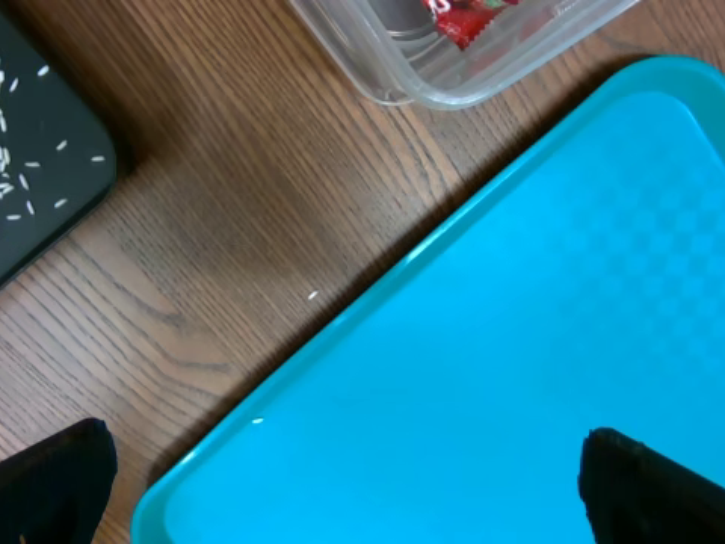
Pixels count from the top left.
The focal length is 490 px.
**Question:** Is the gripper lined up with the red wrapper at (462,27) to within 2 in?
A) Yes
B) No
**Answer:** B)

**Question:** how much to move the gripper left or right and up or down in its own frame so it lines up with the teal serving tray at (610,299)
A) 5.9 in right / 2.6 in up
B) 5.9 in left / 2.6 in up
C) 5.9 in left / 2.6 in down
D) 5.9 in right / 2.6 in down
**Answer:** D)

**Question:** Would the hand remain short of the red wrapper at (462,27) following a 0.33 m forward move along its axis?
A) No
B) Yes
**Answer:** A)

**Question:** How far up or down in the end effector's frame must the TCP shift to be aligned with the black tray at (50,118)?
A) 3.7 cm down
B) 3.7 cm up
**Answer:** B)

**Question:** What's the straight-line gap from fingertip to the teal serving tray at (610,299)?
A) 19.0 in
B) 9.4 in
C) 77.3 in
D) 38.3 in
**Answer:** B)

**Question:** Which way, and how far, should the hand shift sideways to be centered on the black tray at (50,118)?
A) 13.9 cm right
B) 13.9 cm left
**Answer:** B)

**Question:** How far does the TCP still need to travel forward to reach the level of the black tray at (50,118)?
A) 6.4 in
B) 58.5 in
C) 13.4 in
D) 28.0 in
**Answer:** A)

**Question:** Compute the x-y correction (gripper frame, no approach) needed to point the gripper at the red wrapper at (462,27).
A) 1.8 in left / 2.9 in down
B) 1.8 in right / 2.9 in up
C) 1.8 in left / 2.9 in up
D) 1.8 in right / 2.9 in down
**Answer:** B)

